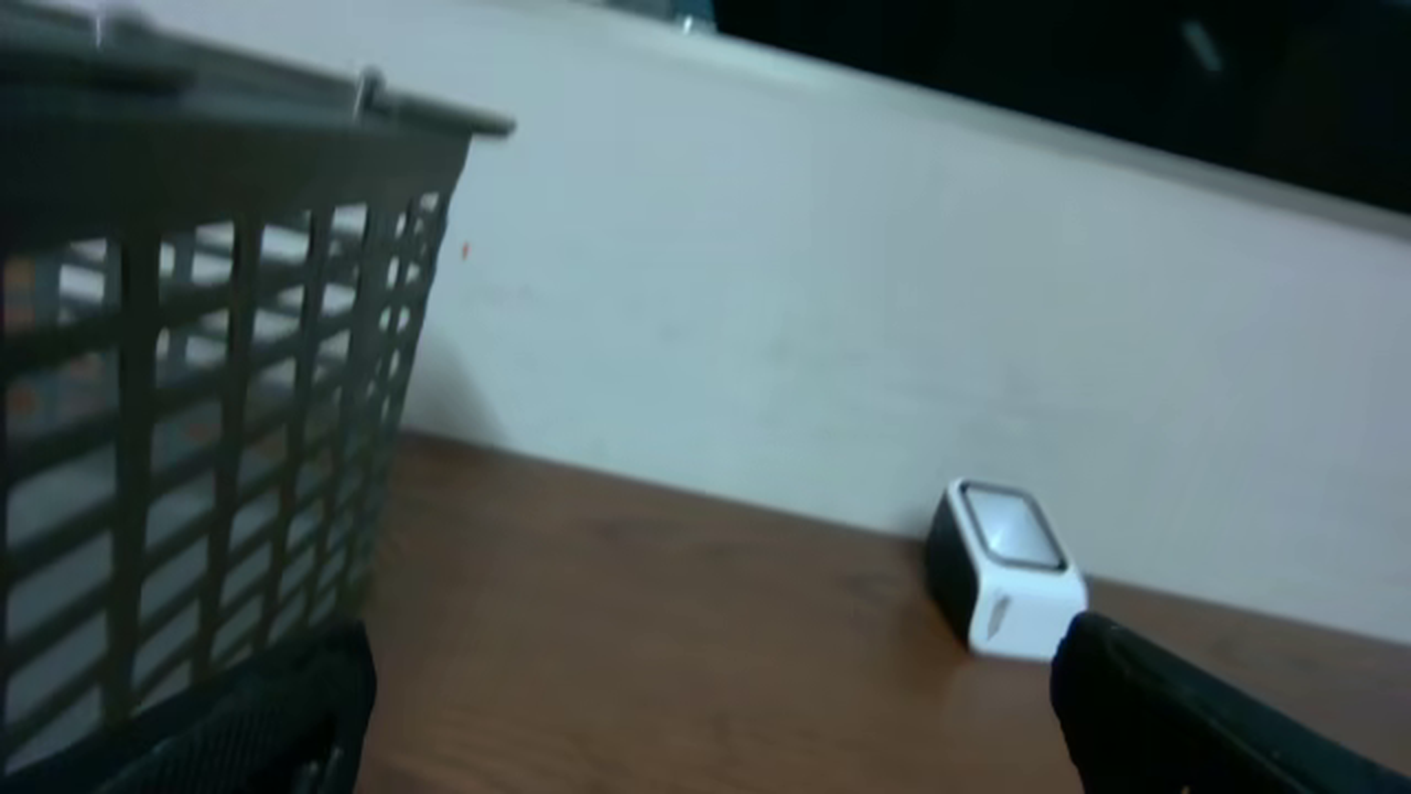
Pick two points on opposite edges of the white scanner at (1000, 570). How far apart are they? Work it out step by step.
Physical span: about 9.8 cm
Edge pixels: (940, 609), (1052, 538)
Apparent span = sqrt((1052 - 940)^2 + (609 - 538)^2) = 133 px
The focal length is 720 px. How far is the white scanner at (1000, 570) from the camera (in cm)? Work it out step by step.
Depth = focal length * physical span / apparent span = 720 * 9.8 / 133 = 53.1 cm
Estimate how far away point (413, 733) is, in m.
0.330
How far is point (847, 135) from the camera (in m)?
0.533
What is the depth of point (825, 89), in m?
0.524
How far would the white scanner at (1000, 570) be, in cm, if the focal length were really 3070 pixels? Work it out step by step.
Depth = focal length * physical span / apparent span = 3070 * 9.8 / 133 = 226.2 cm
